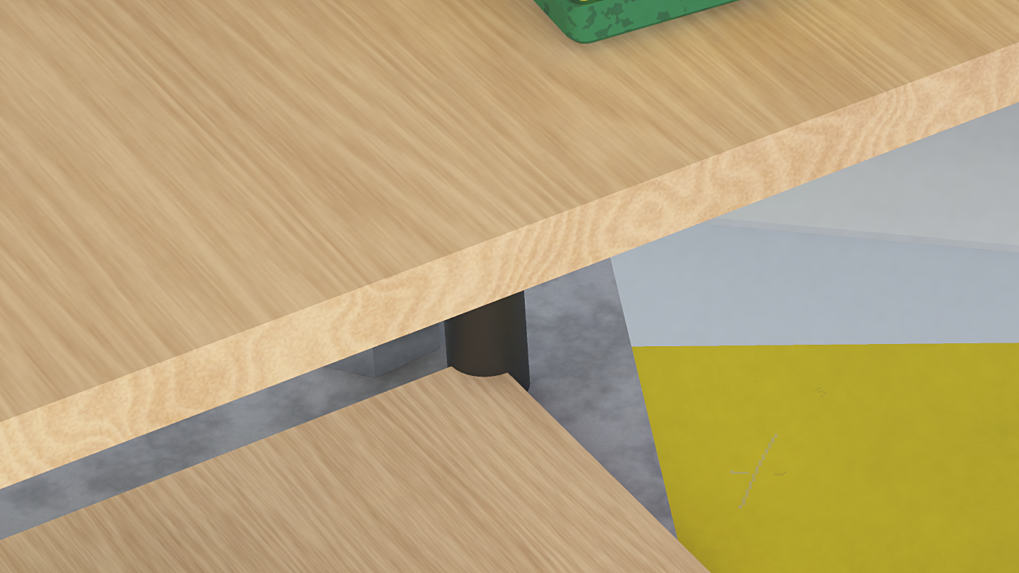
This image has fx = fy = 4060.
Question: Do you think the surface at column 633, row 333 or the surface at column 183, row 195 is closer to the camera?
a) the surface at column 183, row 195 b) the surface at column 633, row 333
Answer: a

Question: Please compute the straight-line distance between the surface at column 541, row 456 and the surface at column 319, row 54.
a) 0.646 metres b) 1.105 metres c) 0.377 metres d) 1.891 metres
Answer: c

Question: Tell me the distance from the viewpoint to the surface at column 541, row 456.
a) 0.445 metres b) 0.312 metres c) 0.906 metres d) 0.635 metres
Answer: c

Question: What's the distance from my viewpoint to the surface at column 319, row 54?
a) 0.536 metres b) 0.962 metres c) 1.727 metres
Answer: a

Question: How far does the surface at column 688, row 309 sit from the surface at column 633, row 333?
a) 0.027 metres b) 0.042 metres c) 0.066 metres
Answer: b

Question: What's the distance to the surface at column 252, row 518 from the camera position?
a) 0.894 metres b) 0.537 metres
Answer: a

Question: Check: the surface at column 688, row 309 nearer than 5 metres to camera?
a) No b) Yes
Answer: b

